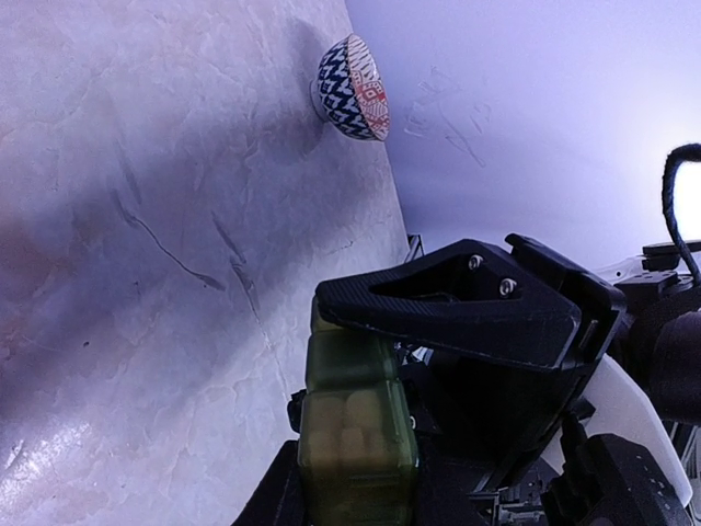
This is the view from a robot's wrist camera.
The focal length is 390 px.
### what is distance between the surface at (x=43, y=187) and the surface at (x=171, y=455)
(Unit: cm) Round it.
Roughly 13 centimetres in a straight line.

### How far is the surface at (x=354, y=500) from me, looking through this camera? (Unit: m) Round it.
It's about 0.07 metres away.

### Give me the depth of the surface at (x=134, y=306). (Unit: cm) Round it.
Depth: 16 centimetres.

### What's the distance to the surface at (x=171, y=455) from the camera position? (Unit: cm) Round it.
Roughly 16 centimetres from the viewpoint.

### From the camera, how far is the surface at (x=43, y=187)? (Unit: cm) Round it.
I'd estimate 12 centimetres.

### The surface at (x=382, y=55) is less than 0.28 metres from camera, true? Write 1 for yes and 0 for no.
0

